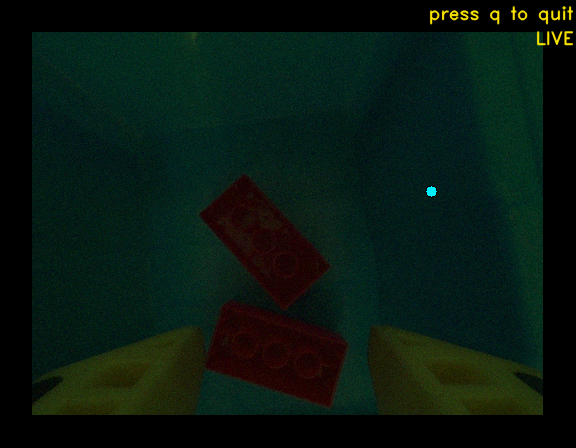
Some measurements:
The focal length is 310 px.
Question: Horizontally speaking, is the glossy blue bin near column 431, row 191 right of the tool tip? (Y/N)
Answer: Y

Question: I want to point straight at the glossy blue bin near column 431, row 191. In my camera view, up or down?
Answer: Up

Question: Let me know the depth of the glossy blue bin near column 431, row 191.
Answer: 10.0 centimetres

